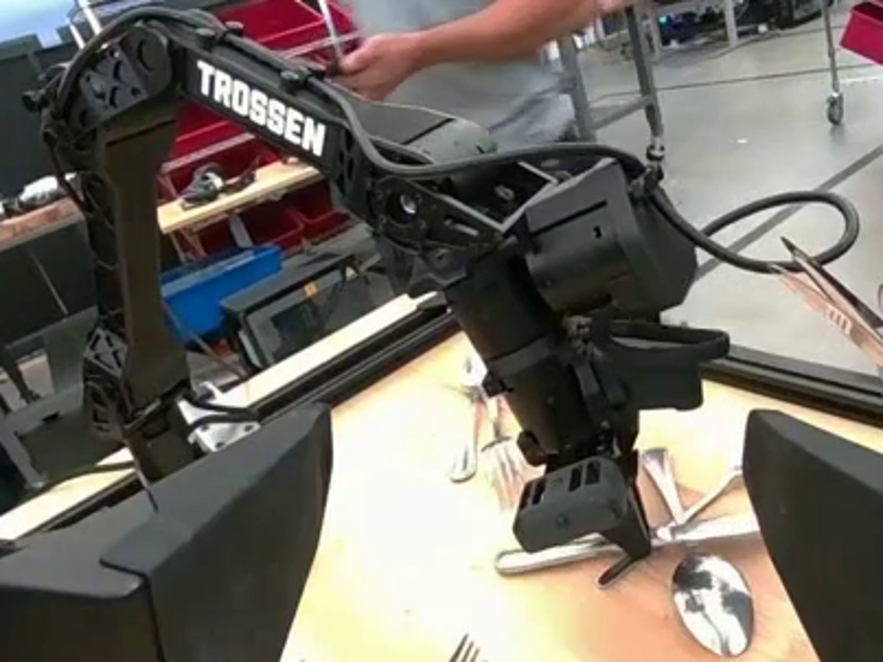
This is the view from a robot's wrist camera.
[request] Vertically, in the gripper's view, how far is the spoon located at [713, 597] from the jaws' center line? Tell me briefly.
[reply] 0.225 m down in the tool frame.
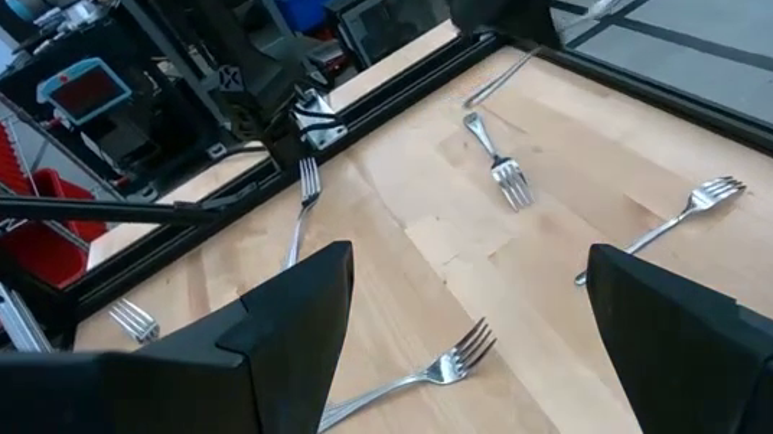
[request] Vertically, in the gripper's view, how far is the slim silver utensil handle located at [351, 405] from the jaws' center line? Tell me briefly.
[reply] 0.259 m down in the tool frame.
